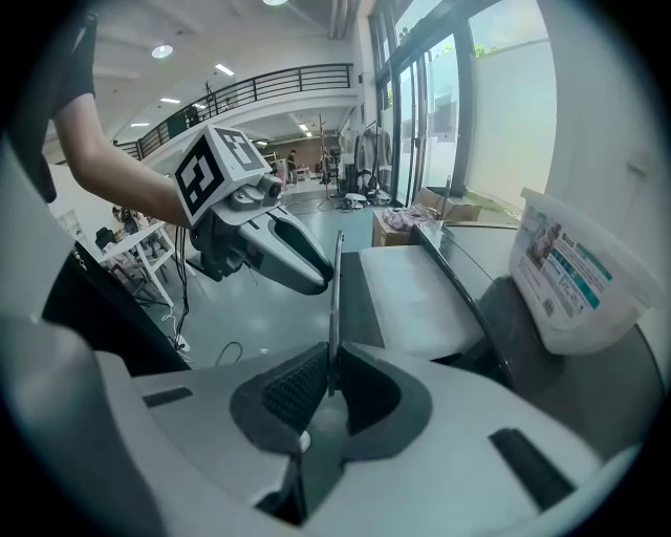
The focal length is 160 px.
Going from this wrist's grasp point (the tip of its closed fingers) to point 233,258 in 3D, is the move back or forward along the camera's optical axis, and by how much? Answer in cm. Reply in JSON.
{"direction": "forward", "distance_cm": 5.4}

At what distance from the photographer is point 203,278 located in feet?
5.00

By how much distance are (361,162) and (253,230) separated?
3.25 metres

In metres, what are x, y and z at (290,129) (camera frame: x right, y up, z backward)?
(-1.221, 3.788, -3.520)

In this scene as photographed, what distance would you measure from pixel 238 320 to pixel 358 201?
2.79 meters

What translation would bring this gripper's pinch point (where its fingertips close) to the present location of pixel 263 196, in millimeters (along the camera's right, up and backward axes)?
(-66, 124, -41)

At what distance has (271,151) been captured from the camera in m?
3.79

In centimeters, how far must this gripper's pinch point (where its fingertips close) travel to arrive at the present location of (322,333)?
98.9

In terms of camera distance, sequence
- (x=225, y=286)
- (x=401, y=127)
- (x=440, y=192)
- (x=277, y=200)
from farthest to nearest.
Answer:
(x=401, y=127) > (x=225, y=286) > (x=440, y=192) > (x=277, y=200)

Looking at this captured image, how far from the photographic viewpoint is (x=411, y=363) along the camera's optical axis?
0.218ft

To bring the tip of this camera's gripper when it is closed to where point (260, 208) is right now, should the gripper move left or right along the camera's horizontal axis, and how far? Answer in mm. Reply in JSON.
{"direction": "left", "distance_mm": 72}

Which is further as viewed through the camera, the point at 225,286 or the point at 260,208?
the point at 225,286

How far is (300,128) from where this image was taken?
351.0 cm

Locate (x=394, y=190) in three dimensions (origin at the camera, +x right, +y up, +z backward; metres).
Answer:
(1.138, 1.422, -2.730)

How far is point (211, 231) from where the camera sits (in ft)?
0.38

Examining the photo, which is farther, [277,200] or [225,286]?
[225,286]

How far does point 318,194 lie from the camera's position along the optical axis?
3.71 meters

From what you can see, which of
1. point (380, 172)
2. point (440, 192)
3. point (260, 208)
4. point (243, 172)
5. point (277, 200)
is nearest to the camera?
point (243, 172)

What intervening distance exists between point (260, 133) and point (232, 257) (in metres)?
5.44

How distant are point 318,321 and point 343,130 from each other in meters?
4.54

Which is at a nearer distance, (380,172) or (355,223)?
(355,223)

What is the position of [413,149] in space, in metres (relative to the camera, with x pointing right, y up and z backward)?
(1.087, 1.597, -1.757)

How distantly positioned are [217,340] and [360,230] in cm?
209.4

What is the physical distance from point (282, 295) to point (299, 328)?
0.37 m

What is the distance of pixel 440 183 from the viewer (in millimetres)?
1527

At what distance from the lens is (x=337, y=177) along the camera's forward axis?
11.924 feet

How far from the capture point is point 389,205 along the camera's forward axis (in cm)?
287.7
